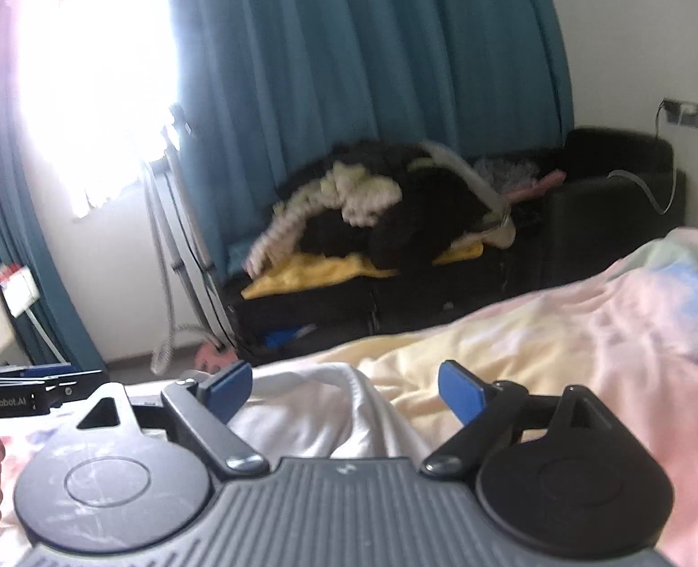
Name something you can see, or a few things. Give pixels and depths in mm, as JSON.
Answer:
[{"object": "pastel bedspread", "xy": [578, 336], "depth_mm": 232}]

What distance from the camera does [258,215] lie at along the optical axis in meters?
1.227

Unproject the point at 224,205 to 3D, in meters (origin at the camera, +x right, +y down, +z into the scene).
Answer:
(-0.464, -0.292, 1.175)

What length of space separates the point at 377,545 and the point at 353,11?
1404 millimetres

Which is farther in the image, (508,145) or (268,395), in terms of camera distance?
(508,145)

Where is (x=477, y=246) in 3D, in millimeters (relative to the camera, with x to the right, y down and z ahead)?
(333, -97, 830)

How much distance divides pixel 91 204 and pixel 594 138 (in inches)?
88.36

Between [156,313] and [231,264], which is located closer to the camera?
[231,264]

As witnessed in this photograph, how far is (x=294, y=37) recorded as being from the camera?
98.0 cm

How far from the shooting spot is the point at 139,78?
103.4cm

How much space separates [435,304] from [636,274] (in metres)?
0.581

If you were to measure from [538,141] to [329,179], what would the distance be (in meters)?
0.980

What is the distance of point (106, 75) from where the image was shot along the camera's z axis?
99.9cm

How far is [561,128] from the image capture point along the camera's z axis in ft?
3.959

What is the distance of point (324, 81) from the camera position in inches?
42.66

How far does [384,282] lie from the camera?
81.9 cm

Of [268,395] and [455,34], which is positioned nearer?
[268,395]

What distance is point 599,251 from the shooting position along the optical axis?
642 millimetres
